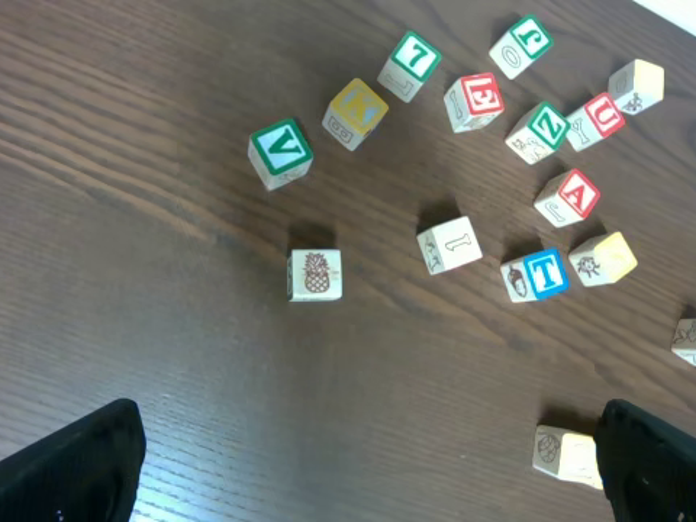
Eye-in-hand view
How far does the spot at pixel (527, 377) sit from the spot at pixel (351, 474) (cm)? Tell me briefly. They're about 14.6 cm apart.
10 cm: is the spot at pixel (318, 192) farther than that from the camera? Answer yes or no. Yes.
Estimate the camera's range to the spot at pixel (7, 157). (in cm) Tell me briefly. 28.6 cm.
